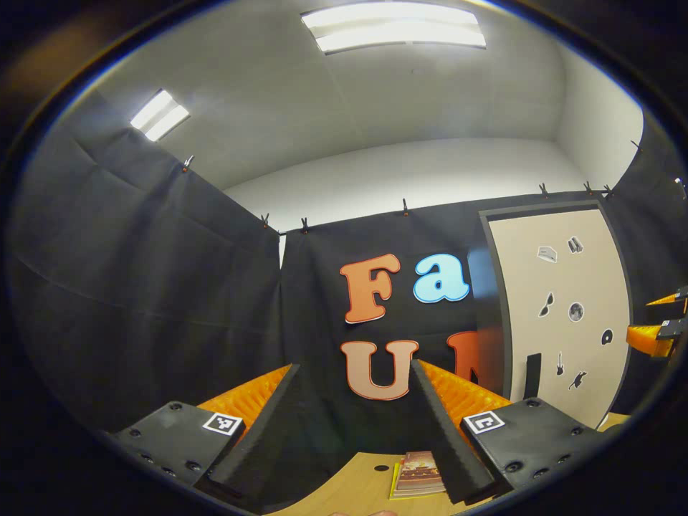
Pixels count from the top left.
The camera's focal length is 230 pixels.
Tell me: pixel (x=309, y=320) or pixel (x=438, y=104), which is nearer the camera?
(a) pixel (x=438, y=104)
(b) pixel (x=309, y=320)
(b)
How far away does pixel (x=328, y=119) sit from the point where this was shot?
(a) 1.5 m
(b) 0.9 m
(a)
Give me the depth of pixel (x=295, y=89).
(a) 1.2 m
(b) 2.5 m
(a)
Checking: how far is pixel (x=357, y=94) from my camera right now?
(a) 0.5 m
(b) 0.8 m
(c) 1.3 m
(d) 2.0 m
(c)
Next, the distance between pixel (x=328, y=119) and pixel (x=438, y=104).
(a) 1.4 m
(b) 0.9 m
(b)
